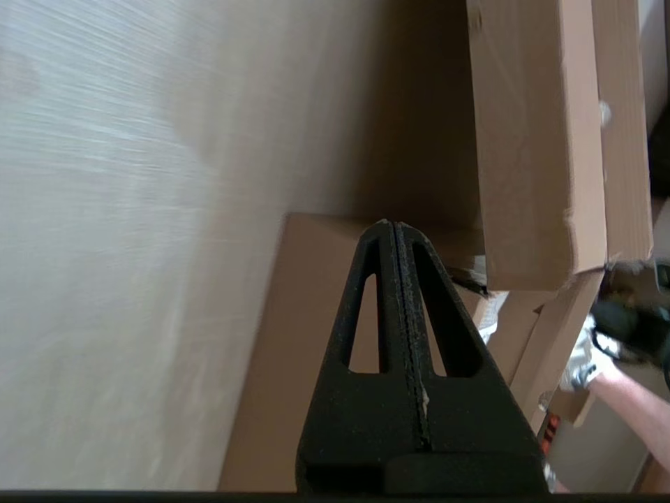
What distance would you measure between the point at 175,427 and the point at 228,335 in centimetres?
6.3

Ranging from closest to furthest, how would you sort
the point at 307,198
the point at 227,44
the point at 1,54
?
1. the point at 1,54
2. the point at 227,44
3. the point at 307,198

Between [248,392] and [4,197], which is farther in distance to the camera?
[248,392]

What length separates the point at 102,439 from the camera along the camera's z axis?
243 millimetres

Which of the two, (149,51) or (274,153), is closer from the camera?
(149,51)

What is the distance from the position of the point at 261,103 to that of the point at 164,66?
5.8cm

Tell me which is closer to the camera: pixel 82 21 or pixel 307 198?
pixel 82 21

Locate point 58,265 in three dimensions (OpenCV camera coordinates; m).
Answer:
(-0.118, 0.006, 0.197)

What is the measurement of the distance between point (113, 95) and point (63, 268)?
7.7 centimetres

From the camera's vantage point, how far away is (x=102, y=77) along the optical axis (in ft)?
0.615

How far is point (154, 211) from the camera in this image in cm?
22.4

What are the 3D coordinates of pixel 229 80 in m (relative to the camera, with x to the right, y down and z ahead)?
(-0.053, -0.086, 0.231)

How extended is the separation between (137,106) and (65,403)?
14.4cm

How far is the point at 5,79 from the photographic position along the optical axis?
0.164 metres

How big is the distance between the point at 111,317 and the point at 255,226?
3.66 inches

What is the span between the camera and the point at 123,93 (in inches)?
7.69

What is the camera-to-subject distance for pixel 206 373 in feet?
0.929

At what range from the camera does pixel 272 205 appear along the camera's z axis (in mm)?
279

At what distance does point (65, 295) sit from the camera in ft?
0.669

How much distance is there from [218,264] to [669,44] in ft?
3.170

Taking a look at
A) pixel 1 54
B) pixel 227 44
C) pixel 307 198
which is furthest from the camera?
pixel 307 198

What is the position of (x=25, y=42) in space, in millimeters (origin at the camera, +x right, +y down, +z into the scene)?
(-110, -74, 165)

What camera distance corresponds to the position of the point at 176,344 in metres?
0.259
